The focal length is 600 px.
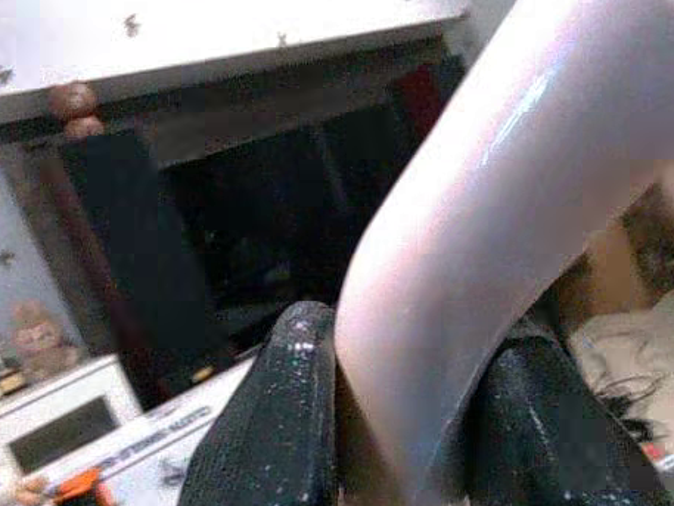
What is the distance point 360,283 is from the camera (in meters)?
0.075

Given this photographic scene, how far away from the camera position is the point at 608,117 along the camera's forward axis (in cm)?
6.3

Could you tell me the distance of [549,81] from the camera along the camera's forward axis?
63 mm

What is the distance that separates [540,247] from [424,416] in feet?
0.081

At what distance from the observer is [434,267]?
6.8cm

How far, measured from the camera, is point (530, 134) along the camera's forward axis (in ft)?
0.211

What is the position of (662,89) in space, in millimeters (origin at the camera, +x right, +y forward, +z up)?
(34, 62, 17)

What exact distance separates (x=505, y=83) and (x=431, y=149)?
0.44 inches

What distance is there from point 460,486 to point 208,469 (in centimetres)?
3.5

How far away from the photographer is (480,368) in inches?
2.80

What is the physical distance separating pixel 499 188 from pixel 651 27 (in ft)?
0.072

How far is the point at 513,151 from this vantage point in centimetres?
6.5

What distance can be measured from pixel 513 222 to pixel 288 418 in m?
0.032

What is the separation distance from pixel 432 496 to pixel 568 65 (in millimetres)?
54

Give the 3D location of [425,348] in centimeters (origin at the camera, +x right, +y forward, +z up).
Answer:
(1.0, 7.0, -1.1)

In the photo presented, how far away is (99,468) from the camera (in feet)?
3.519

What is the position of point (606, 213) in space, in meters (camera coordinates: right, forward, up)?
(0.030, 0.066, 0.004)

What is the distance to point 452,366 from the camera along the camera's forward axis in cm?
7.0
